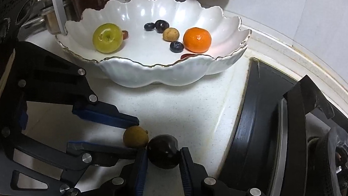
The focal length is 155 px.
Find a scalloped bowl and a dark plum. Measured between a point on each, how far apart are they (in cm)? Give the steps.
Scalloped bowl: pixel (161, 78), depth ≈ 13.6 cm
Dark plum: pixel (162, 150), depth ≈ 11.6 cm
Offset across the image ≈ 5.9 cm
Depth offset = 13.6 - 11.6 = 2.0 cm
Distance = √(offset across the image² + depth offset²) = √(5.9² + 2.0²) = 6.2 cm
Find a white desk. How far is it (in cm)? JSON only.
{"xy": [180, 110], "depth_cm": 16.9}
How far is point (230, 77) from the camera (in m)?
0.208
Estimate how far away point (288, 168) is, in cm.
9.1
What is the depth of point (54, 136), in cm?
14.3
